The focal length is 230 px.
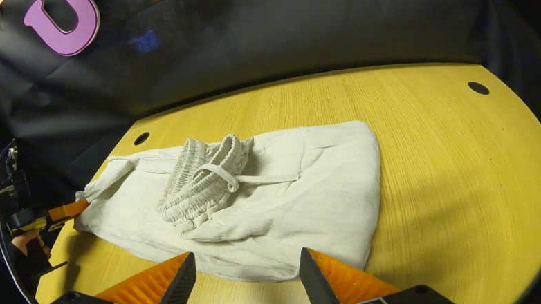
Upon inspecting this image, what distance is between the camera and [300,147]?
0.967 feet

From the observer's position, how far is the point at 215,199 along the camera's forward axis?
267 mm

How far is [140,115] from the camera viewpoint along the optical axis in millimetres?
626

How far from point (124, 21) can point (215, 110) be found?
34.4 cm

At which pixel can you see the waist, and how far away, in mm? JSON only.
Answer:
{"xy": [205, 179], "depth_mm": 247}

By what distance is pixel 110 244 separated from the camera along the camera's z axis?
288 mm

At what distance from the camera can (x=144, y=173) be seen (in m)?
0.396

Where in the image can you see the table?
(456,186)

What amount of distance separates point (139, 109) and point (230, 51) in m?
0.370

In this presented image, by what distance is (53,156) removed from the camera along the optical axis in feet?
1.584

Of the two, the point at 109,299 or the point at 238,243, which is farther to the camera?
the point at 238,243

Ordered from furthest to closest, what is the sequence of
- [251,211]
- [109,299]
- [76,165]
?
[76,165] → [251,211] → [109,299]

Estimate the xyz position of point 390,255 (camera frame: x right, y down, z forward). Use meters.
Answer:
(0.128, 0.117, 0.181)

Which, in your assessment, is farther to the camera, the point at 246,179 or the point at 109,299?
the point at 246,179

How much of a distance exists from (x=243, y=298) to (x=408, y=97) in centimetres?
43.5

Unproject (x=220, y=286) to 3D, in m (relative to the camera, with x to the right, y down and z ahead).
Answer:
(-0.053, 0.175, 0.207)

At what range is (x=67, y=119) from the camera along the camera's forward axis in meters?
0.506

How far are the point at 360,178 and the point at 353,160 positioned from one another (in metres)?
0.032

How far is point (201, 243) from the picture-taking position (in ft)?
0.807

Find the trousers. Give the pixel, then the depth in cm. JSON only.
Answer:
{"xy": [312, 200], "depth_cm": 21.3}
